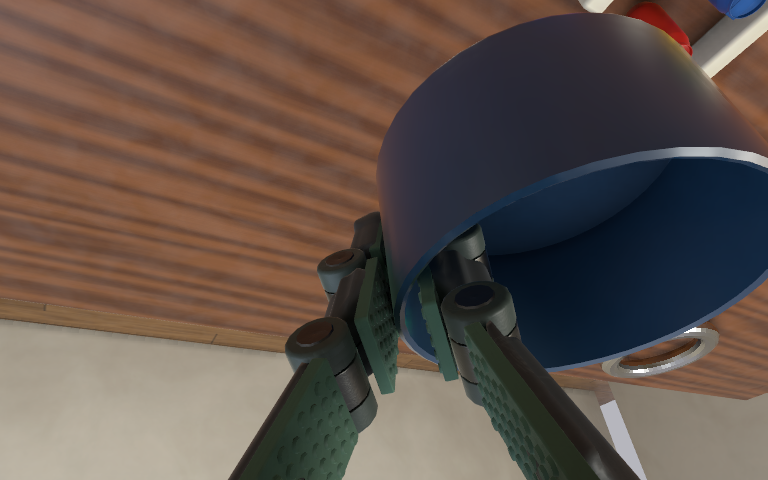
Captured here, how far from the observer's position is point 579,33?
0.12 m

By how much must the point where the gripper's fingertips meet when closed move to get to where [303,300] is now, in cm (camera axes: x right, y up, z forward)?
(-16.2, -11.0, 76.3)

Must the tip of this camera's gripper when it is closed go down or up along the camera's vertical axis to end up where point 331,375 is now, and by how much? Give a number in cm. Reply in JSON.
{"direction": "down", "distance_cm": 2.4}

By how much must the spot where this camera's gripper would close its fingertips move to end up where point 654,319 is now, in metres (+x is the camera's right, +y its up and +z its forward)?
(0.088, -0.022, 0.003)

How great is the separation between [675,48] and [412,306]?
105 mm

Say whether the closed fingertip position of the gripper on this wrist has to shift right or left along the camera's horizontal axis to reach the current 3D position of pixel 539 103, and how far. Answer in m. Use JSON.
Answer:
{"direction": "right", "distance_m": 0.027}

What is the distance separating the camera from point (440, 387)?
321.2 centimetres

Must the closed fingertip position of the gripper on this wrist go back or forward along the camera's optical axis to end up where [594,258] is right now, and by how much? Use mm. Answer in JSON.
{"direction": "forward", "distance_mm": 28}

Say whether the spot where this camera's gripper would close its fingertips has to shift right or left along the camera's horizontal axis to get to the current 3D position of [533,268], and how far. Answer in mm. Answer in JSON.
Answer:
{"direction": "right", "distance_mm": 55}

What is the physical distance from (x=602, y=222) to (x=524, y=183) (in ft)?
0.39

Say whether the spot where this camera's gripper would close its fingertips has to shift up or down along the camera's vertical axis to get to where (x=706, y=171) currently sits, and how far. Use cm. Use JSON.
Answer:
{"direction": "up", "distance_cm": 2.8}

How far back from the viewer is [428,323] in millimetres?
117

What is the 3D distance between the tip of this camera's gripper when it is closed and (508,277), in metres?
0.06

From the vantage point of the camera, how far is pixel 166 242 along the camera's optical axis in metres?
0.75

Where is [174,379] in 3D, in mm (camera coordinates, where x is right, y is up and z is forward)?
(-1034, -689, 2413)

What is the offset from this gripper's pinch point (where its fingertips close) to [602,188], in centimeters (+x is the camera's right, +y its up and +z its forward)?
(7.6, 2.6, 1.8)

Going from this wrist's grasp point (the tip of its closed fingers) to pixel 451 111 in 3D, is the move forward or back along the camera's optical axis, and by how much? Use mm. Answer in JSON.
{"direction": "back", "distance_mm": 44}

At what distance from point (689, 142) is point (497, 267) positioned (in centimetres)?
11.6

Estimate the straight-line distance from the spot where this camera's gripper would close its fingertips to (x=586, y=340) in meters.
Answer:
0.08

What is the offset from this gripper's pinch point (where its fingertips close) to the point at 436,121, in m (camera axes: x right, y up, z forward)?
(0.006, 0.037, -0.041)
